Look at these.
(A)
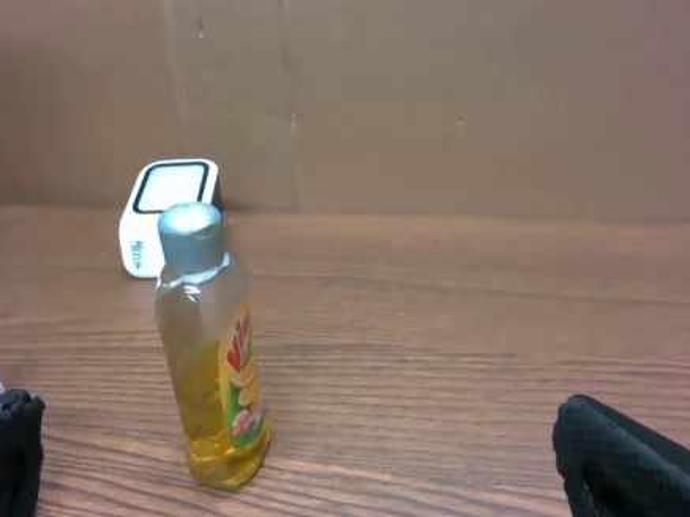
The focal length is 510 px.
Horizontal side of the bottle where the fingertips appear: right
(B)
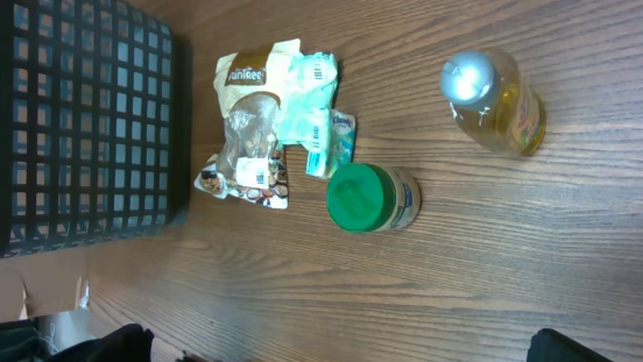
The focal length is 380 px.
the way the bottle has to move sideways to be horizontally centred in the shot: left.
